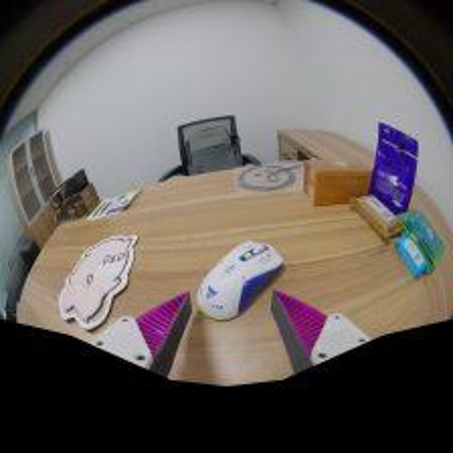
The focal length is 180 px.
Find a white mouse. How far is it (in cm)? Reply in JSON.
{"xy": [237, 278], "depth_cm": 20.1}
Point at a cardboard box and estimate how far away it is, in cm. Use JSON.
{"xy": [326, 183], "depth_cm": 32.0}
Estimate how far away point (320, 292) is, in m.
0.204
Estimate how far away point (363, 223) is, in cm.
28.6
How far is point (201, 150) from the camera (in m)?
1.126
